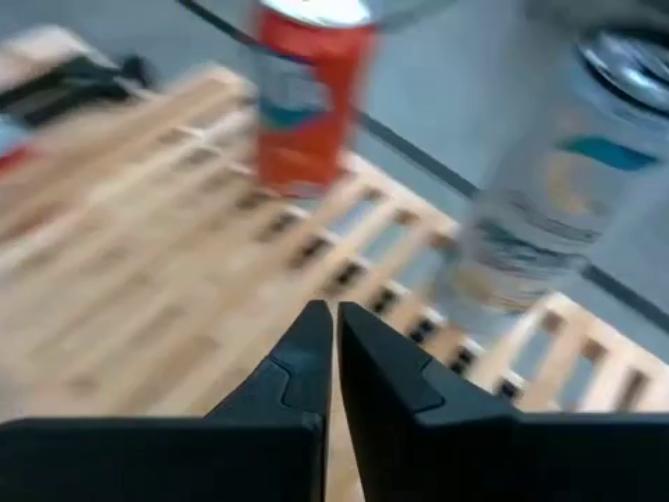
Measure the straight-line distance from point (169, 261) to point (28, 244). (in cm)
8.6
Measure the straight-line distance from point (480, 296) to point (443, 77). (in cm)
212.9
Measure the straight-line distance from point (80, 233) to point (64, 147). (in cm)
7.9
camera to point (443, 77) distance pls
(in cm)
213.5
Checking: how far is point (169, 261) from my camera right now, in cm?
26.4
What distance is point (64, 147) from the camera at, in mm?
301
